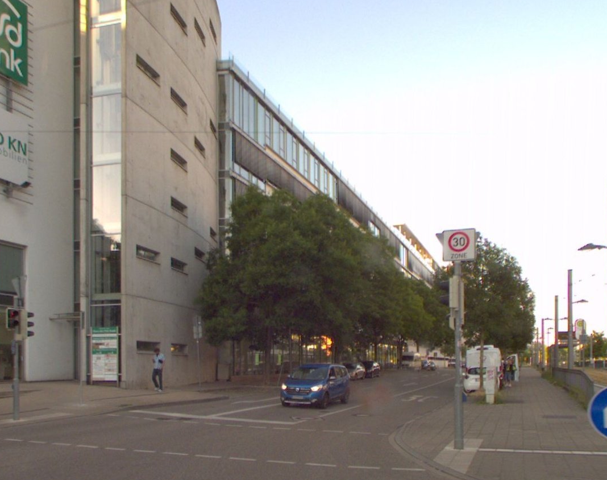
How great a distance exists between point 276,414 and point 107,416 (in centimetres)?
558

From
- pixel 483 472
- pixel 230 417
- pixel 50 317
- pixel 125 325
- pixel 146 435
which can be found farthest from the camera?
pixel 50 317

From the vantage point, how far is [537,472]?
309 inches

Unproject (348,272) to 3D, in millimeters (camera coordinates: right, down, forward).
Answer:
(2072, 1666, 28232)

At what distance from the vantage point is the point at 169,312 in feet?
88.4

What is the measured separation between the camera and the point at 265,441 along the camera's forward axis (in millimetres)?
11483

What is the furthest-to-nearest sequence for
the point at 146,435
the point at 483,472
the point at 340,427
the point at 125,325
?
the point at 125,325, the point at 340,427, the point at 146,435, the point at 483,472

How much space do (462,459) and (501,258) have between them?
62.8 feet

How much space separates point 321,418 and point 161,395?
846 cm

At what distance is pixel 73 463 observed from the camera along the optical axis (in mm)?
8394

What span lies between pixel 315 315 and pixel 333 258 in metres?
3.91

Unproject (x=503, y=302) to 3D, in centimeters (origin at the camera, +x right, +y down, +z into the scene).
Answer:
(871, 287, 2568)

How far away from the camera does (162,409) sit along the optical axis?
18165 millimetres

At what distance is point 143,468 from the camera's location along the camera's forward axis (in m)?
8.07

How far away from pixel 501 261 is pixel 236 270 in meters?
12.6

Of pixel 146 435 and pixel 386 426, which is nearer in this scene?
pixel 146 435

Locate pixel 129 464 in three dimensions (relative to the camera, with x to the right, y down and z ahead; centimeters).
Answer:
(-286, 356, 824)

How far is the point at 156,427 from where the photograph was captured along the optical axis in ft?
44.8

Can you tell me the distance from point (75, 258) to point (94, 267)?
348 cm

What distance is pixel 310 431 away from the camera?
1371 centimetres

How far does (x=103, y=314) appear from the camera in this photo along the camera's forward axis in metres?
25.6

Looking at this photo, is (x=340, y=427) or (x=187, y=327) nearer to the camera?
(x=340, y=427)
